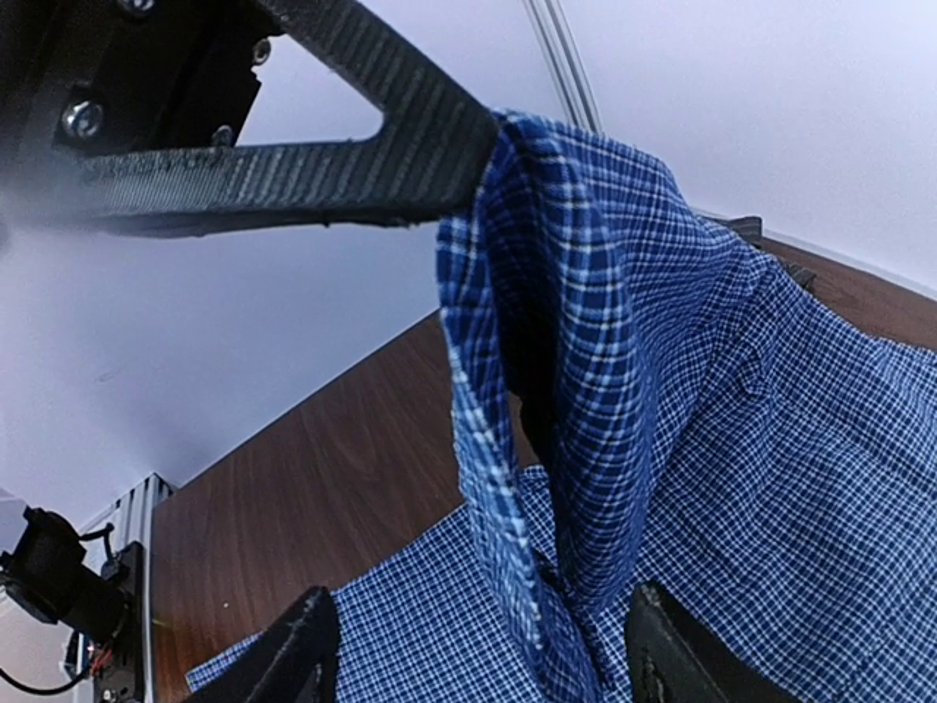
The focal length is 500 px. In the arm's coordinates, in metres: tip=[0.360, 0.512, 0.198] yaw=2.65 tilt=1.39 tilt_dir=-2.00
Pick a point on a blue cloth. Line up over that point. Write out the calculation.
Blue cloth: at (737, 453)
Going straight down, the gripper lands: below the image
Gap right in the image ≈ 0.105 m
Gap up in the image ≈ 0.137 m
Image right, in the arm's axes = (cos(yaw), sin(yaw)) = (cos(2.65), sin(2.65)) = (-0.882, 0.472)
Image up, in the arm's axes = (-sin(yaw), cos(yaw)) = (-0.472, -0.882)
Move = gap right × image right + gap up × image up = 0.105 × (-0.882, 0.472) + 0.137 × (-0.472, -0.882) = (-0.157, -0.071) m
New position = tip + move = (0.360, 0.512) + (-0.157, -0.071) = (0.203, 0.441) m
Length of the move = √((-0.157)² + (-0.071)²) = 0.172 m
Already lined up (within 0.02 m)? 0.172 ≥ 0.02, so no
